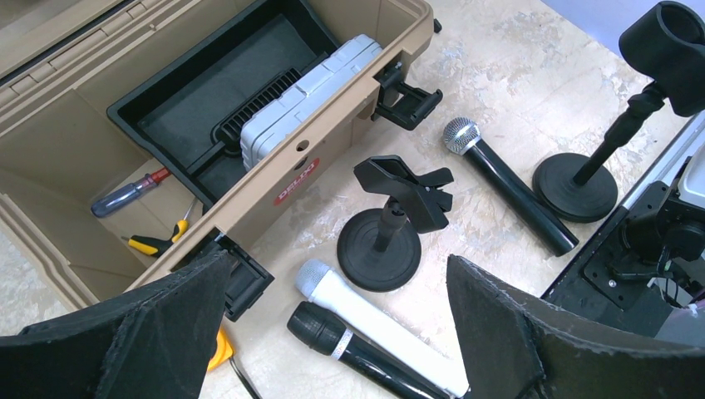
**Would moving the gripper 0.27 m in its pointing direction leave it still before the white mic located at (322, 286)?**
no

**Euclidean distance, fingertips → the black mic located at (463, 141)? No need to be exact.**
The black mic located at (463, 141) is 0.39 m away.

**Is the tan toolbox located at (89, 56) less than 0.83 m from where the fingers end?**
yes

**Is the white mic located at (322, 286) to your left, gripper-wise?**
yes

